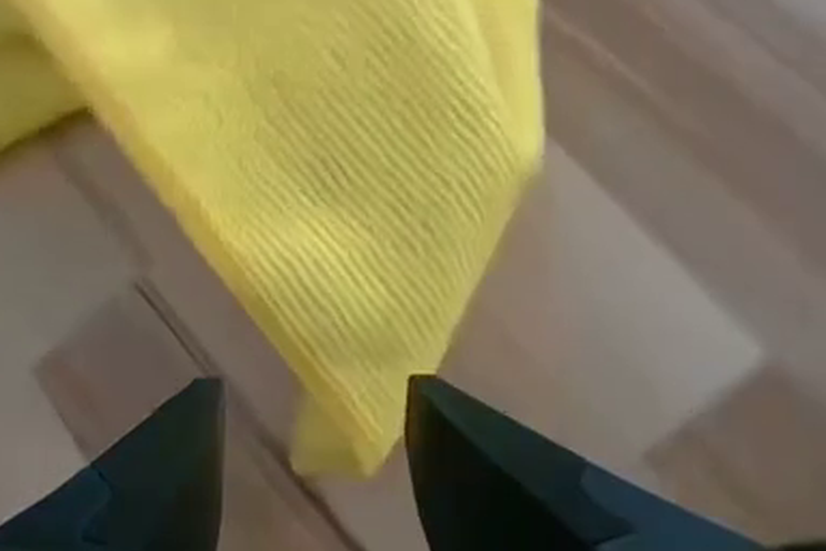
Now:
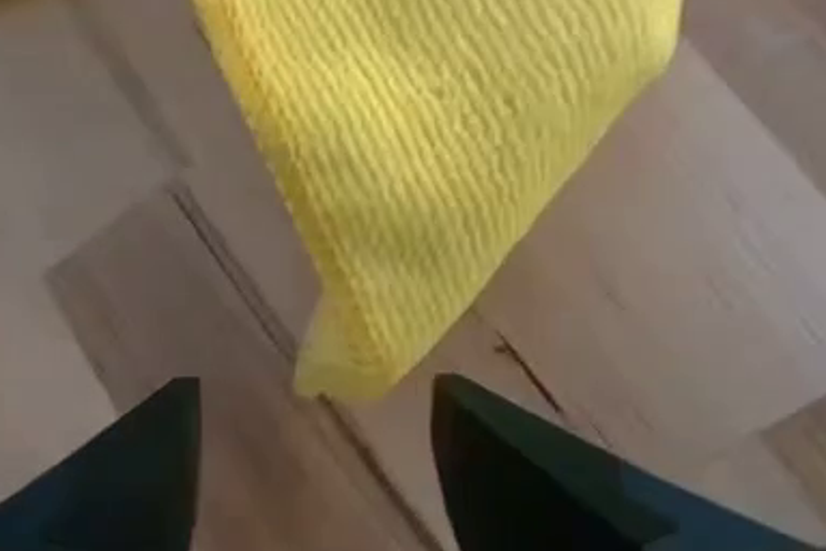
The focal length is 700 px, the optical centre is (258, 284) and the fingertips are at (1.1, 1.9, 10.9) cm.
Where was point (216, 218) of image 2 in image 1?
[176, 305]
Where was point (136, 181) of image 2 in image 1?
[107, 281]
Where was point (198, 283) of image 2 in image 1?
[164, 360]
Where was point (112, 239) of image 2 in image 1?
[89, 331]
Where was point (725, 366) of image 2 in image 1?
[608, 399]
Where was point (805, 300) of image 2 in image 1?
[662, 339]
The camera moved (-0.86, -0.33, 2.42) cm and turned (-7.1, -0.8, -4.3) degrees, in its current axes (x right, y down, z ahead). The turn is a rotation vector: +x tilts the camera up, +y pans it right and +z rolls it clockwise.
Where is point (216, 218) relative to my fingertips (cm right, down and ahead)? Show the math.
In image 1: (176, 305)
Lens distortion: small
With the camera's turn undone = (176, 305) rotated by (7.1, 0.8, 4.3) degrees = (187, 212)
Parallax in x = 187 - 216 = -29 px
Pixels from centre = 187 - 258 = -71 px
Depth = (focal length * move right - pixels from centre * move ahead) / parallax = (700 * (-0.86) - (-71) * 2.42) / (-29) = (-602 - (-171.82)) / (-29) = -430.18 / (-29) = 14.8 cm
Right of the camera = (x - centre x) * depth / focal length = (216 - 258) * 14.8 / 700 = -0.9 cm
Down from the camera = (y - centre y) * depth / focal length = (218 - 284) * 14.8 / 700 = -1.4 cm
From the fingertips = (right, down, depth) - fingertips = (-0.9, -1.4, 14.8) - (1.1, 1.9, 10.9) = (-2.0, -3.3, 3.9) cm
Between the fingers? no
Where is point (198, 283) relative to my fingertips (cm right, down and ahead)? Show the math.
In image 1: (164, 360)
Lens distortion: small
With the camera's turn undone = (164, 360) rotated by (7.1, 0.8, 4.3) degrees = (172, 266)
Parallax in x = 172 - 198 = -26 px
Pixels from centre = 172 - 258 = -86 px
Depth = (focal length * move right - pixels from centre * move ahead) / parallax = (700 * (-0.86) - (-86) * 2.42) / (-26) = (-602 - (-208.12)) / (-26) = -393.88 / (-26) = 15.1 cm
Right of the camera = (x - centre x) * depth / focal length = (198 - 258) * 15.1 / 700 = -1.3 cm
Down from the camera = (y - centre y) * depth / focal length = (283 - 284) * 15.1 / 700 = 0.0 cm
From the fingertips = (right, down, depth) - fingertips = (-1.3, 0.0, 15.1) - (1.1, 1.9, 10.9) = (-2.4, -1.9, 4.2) cm
Between the fingers? no
